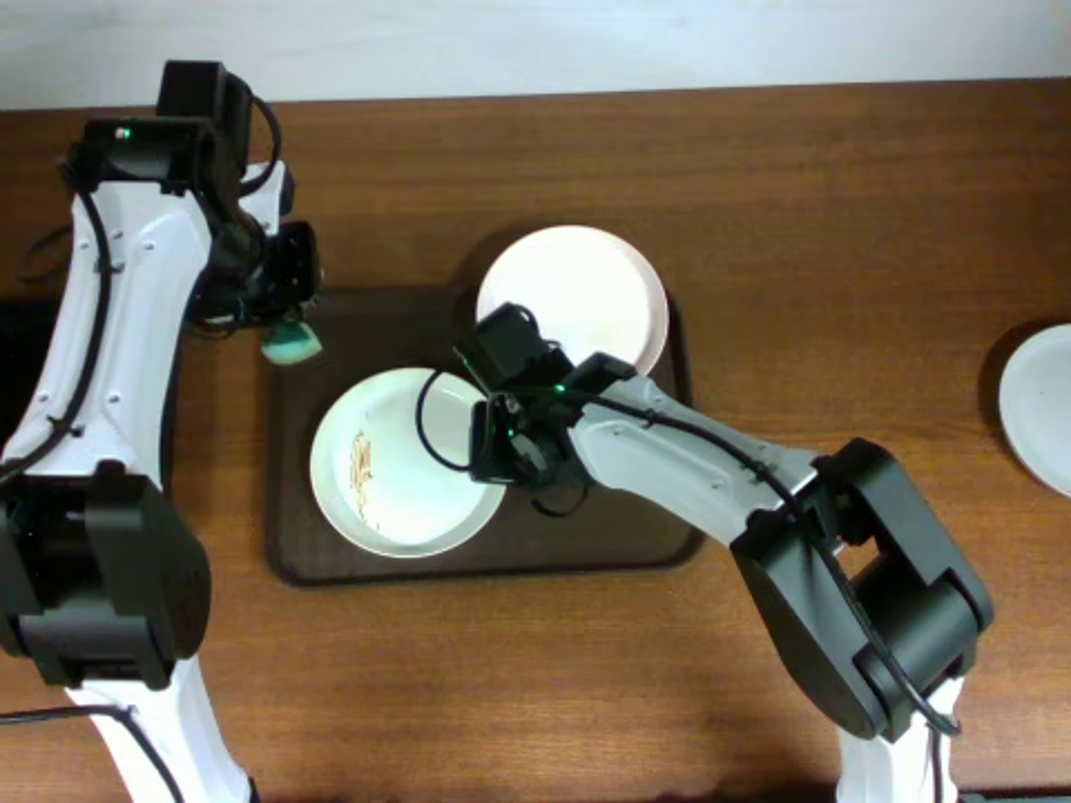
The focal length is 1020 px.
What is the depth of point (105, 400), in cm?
50.0
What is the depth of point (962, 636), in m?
0.506
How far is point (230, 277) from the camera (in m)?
0.704
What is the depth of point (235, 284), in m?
0.713
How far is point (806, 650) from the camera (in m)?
0.502
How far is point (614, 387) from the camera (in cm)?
65.7
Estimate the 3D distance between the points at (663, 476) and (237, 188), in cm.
31.8
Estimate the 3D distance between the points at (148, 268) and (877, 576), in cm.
41.2
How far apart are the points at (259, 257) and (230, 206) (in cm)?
9.0
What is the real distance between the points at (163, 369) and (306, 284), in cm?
20.8
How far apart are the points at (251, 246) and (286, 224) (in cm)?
6.8
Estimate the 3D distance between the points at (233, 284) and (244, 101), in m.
0.124
